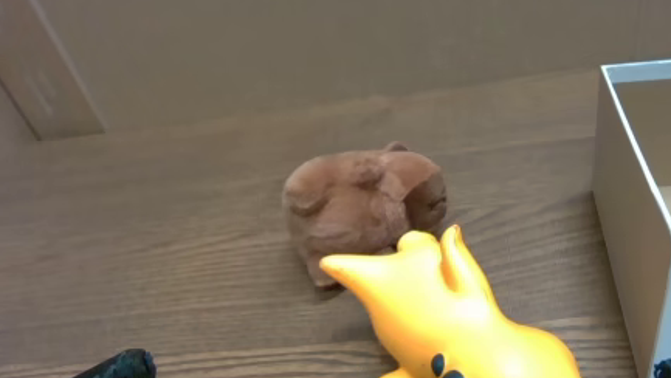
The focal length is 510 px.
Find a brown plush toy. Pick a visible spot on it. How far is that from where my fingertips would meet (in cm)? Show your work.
Where the fingertips would meet: pixel (402, 376), depth: about 9.5 cm
Brown plush toy: pixel (363, 195), depth: about 32.6 cm
Forward = object depth - fingertip depth = 32.6 - 9.5 = 23.1 cm
Right of the fingertips: about -2.8 cm
Down from the fingertips: about -3.5 cm
Distance = sqrt(forward^2 + right^2 + down^2) = sqrt(23.1^2 + (-2.8)^2 + (-3.5)^2) = 23.5 cm
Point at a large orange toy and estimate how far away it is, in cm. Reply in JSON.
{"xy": [490, 367], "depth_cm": 20.4}
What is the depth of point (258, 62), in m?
0.599
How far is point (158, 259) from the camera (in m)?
0.410
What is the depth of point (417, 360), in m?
0.240
